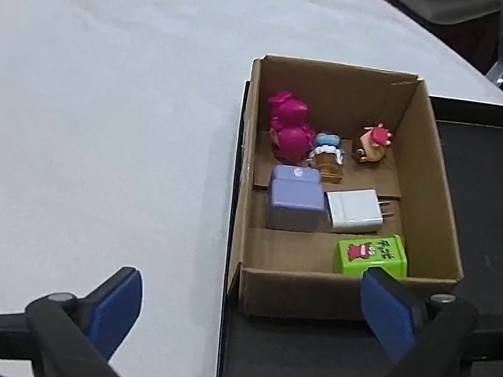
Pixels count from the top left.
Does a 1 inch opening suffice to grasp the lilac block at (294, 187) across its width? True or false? False
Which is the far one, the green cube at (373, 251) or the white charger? white charger
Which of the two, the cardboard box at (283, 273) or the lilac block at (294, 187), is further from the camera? lilac block
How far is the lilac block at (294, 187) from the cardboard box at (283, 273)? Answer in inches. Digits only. 4.1
